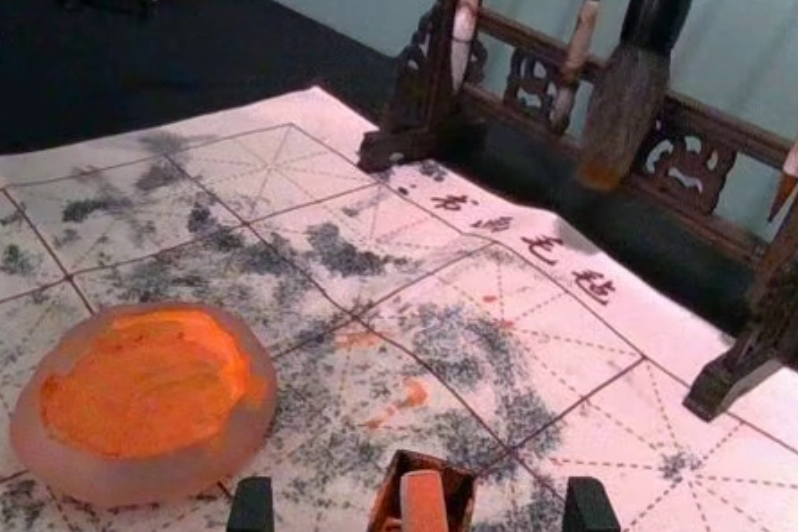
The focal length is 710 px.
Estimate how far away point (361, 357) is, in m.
0.312
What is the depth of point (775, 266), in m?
0.302
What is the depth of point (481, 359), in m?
0.315
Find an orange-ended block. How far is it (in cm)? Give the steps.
Location: (420, 486)
Edges: (401, 522), (446, 520)
Span in pixels = √((446 − 401)² + (522 − 520)²) = 45 px
Real span ≈ 1.1 cm
Distance from the camera = focal length × real span ÷ span in pixels = 710 × 1.1 ÷ 45 = 17.4 cm
